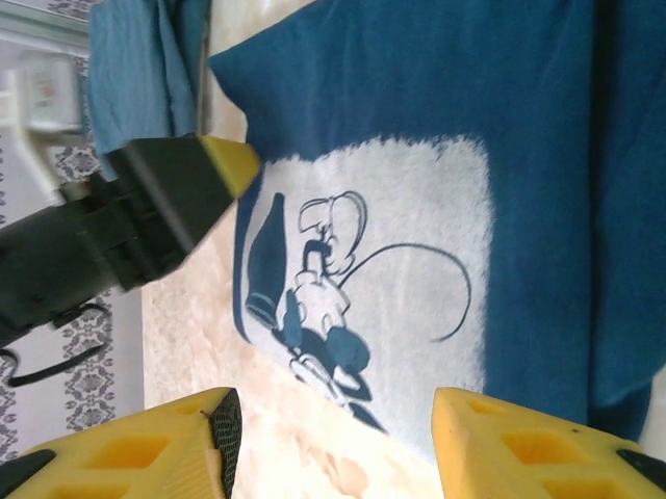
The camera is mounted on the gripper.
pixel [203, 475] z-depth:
0.07 metres.
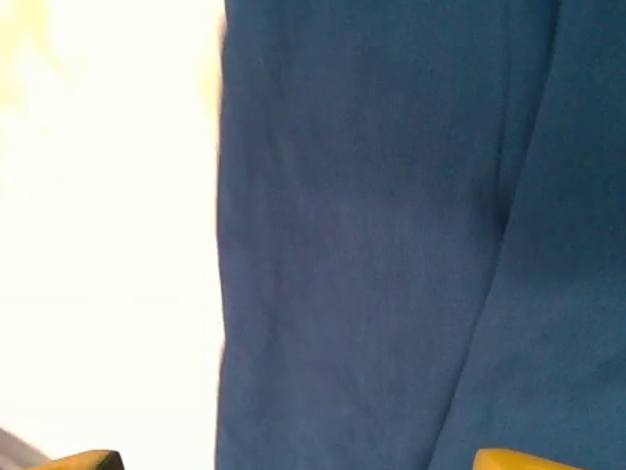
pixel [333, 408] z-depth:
0.21 metres.
